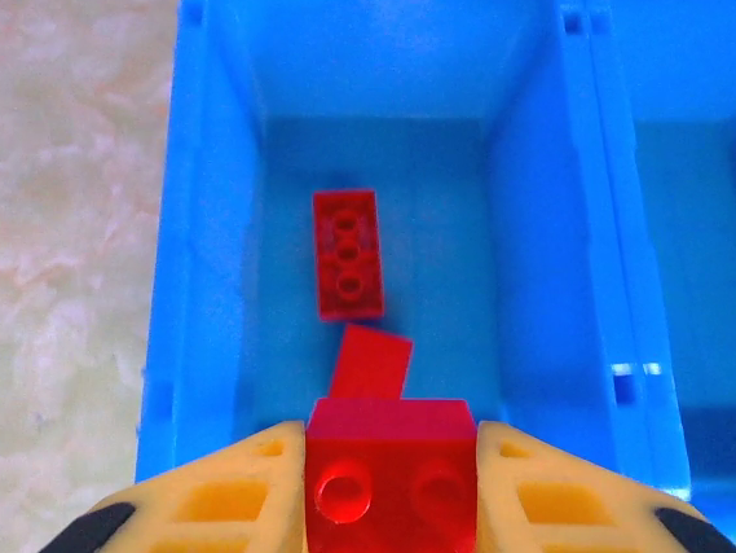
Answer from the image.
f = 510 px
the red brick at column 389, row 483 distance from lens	3.3 in.
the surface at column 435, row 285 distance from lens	10.7 in.
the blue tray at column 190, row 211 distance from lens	6.5 in.
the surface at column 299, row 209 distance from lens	11.0 in.
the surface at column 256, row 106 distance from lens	10.4 in.
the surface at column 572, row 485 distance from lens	2.7 in.
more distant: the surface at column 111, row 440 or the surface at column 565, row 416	The surface at column 111, row 440.
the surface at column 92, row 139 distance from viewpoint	11.4 in.
